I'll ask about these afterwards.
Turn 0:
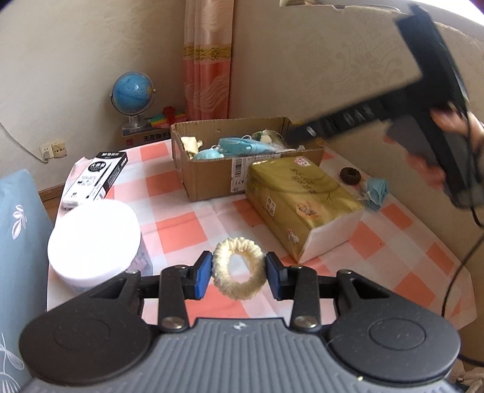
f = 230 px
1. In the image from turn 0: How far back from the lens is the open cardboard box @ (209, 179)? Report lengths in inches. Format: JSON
{"estimate_in": 11.7}
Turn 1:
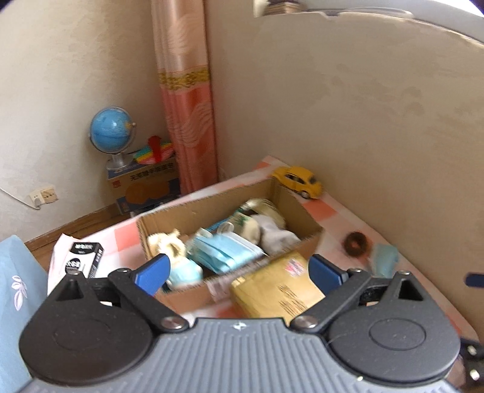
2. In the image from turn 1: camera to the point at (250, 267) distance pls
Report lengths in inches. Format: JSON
{"estimate_in": 9.7}
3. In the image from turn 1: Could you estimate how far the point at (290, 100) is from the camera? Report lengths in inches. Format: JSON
{"estimate_in": 17.4}
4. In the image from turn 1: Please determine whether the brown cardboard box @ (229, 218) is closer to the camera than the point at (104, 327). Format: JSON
{"estimate": false}
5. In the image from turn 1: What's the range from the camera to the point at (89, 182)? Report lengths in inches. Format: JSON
{"estimate_in": 40.2}
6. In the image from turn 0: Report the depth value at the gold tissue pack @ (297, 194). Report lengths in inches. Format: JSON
{"estimate_in": 9.8}
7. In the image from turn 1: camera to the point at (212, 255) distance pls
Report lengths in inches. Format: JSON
{"estimate_in": 9.8}
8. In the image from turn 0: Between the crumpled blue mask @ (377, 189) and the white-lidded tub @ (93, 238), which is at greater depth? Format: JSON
{"estimate": "crumpled blue mask"}
